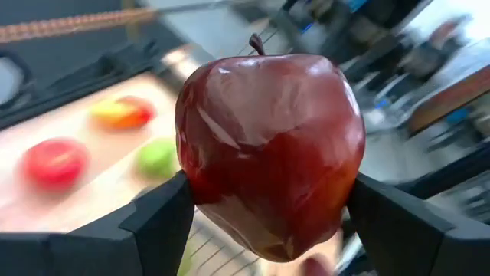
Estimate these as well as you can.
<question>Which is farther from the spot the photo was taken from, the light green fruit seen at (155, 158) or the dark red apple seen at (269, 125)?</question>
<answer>The light green fruit.</answer>
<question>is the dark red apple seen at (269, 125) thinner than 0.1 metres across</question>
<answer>Yes.</answer>
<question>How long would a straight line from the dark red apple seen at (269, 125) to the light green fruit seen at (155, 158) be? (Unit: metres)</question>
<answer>About 0.434 metres.</answer>
